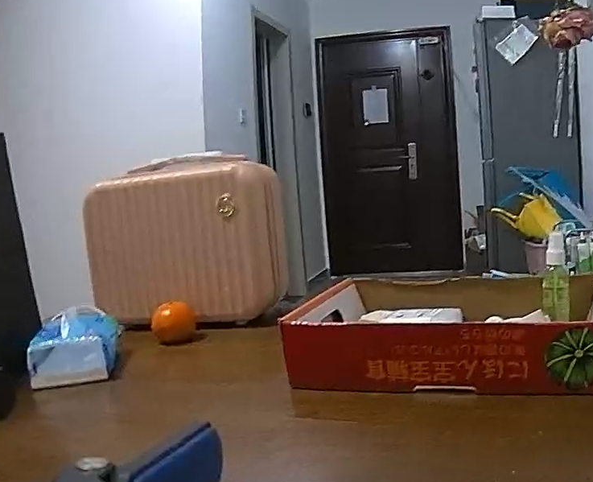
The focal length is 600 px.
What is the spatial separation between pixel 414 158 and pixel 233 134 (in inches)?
79.28

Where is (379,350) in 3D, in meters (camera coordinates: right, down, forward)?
(0.078, 0.104, 0.560)

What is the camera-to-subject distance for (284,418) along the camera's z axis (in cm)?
53.7

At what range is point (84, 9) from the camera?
328.7cm

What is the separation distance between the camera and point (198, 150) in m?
3.18

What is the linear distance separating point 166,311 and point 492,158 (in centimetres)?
277.0

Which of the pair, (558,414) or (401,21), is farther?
(401,21)

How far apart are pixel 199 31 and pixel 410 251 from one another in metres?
2.83

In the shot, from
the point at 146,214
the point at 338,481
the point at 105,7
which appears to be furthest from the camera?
the point at 105,7

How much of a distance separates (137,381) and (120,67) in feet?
9.65

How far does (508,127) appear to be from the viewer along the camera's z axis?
317.0 centimetres

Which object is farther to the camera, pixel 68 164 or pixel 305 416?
pixel 68 164

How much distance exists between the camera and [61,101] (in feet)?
11.10

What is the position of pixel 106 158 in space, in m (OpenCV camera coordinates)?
(-1.110, -0.476, 3.333)

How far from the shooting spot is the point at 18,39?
344.7cm

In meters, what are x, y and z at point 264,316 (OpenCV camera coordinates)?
(-0.052, 0.118, 0.939)

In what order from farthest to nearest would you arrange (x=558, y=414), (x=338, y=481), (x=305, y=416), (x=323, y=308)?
(x=323, y=308)
(x=305, y=416)
(x=558, y=414)
(x=338, y=481)

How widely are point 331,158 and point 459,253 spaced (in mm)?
1401

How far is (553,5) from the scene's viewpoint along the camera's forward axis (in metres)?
3.07

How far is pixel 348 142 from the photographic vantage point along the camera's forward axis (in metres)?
5.17

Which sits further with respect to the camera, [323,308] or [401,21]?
[401,21]

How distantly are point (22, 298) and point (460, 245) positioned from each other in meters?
4.61

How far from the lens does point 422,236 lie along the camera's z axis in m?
5.10
